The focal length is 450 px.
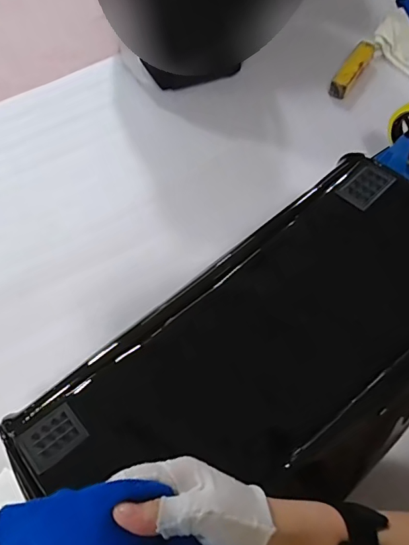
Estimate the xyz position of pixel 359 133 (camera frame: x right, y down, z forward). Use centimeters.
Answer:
(27.4, -24.4, 81.0)

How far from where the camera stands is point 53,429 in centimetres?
38.4

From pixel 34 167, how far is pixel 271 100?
0.459 meters

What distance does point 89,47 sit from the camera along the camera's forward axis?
946 mm

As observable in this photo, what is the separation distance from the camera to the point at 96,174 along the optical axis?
0.845 meters

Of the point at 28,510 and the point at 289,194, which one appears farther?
the point at 289,194

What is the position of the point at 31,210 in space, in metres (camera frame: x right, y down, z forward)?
(-0.309, -0.109, 0.819)

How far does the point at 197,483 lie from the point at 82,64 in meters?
0.888

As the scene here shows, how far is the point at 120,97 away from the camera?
881 millimetres

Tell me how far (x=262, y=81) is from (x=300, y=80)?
2.83 inches

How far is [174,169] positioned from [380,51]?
480mm

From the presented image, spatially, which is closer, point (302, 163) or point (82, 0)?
point (302, 163)

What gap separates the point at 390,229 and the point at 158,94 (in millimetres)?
583

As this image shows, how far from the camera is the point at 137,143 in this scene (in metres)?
0.849

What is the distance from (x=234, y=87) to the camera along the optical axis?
87.1 centimetres

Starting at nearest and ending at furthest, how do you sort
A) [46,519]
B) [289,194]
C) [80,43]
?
1. [46,519]
2. [289,194]
3. [80,43]

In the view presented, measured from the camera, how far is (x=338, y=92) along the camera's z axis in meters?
0.860

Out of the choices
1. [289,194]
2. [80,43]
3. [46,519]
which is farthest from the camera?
[80,43]

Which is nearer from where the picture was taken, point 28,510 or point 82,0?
point 28,510

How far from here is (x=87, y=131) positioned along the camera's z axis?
0.873 metres

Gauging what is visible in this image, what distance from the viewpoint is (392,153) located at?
0.737 meters

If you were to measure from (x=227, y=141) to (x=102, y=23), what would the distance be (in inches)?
16.10

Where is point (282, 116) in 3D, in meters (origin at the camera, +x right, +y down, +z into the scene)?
(0.144, -0.285, 0.846)
